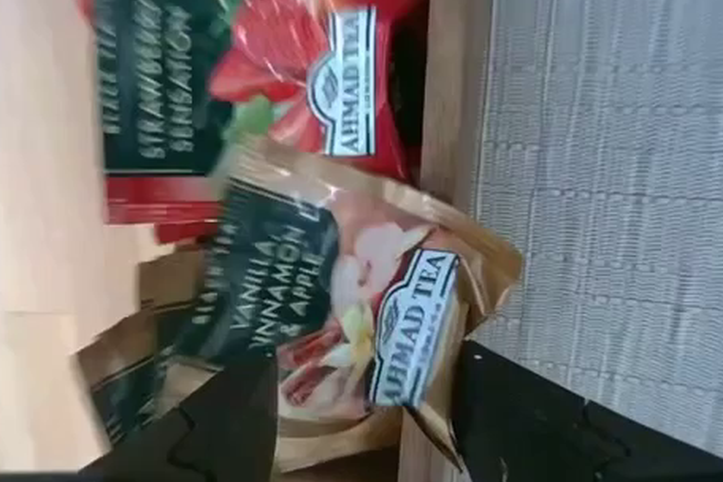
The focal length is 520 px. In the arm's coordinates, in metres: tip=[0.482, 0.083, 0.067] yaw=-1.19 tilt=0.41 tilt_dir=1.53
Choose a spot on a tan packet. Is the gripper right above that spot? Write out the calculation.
Tan packet: pixel (352, 298)
Where the gripper would land: (361, 350)
Offset right in the picture ≈ -0.002 m
Offset up in the picture ≈ 0.011 m
Picture right, in the arm's axes = (cos(yaw), sin(yaw)) = (cos(-1.19), sin(-1.19)) = (0.372, -0.928)
Picture up, in the arm's axes = (-sin(yaw), cos(yaw)) = (0.928, 0.372)
Move = offset right · picture right + offset up · picture up = -0.002 · (0.372, -0.928) + 0.011 · (0.928, 0.372) = (0.009, 0.006) m
Goal = tip + move = (0.482, 0.083) + (0.009, 0.006) = (0.491, 0.089) m
Distance to move = √(0.009² + 0.006²) = 0.011 m
Lined up (within 0.02 m)? 0.011 < 0.02, so yes
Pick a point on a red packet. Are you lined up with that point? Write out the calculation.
Red packet: pixel (259, 70)
Where the gripper would land: (361, 350)
Offset right in the picture ≈ -0.027 m
Offset up in the picture ≈ 0.061 m
Picture right, in the arm's axes = (cos(yaw), sin(yaw)) = (cos(-1.19), sin(-1.19)) = (0.372, -0.928)
Picture up, in the arm's axes = (-sin(yaw), cos(yaw)) = (0.928, 0.372)
Move = offset right · picture right + offset up · picture up = -0.027 · (0.372, -0.928) + 0.061 · (0.928, 0.372) = (0.047, 0.048) m
Goal = tip + move = (0.482, 0.083) + (0.047, 0.048) = (0.529, 0.131) m
Distance to move = √(0.047² + 0.048²) = 0.067 m
Lined up (within 0.02 m)? 0.067 ≥ 0.02, so no
